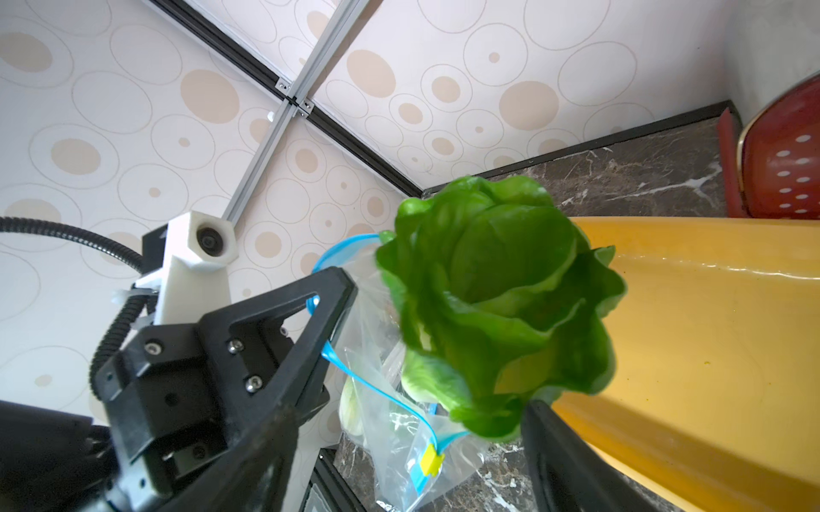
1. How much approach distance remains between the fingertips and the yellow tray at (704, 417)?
130 millimeters
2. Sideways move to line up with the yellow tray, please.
298 millimeters right
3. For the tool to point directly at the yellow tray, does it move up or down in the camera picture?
down
